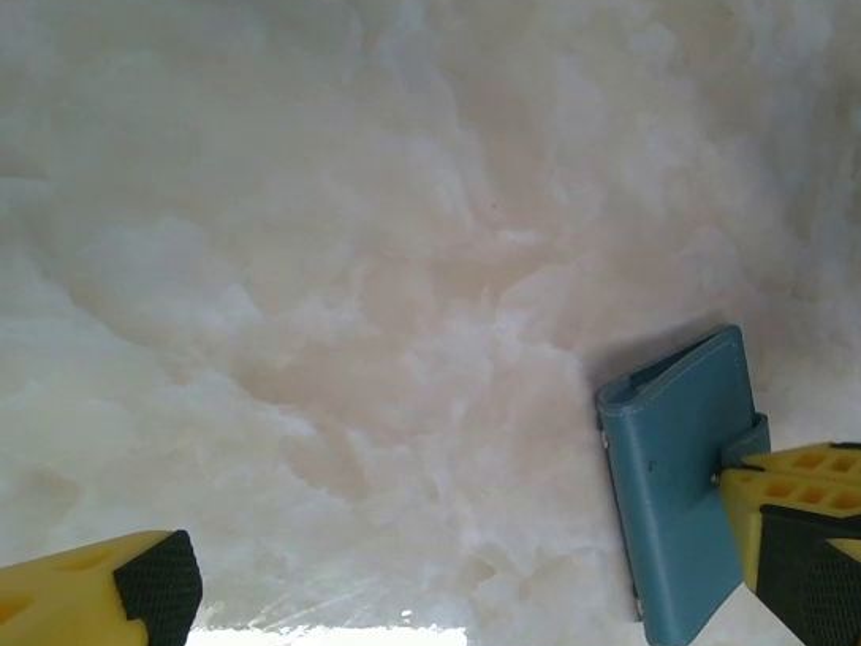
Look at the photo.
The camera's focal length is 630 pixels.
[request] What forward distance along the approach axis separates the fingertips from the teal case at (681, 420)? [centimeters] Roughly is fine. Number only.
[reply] 11
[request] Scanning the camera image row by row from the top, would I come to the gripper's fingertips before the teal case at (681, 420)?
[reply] no
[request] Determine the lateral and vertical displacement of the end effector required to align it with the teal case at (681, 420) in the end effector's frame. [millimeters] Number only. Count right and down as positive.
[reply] (+63, +48)
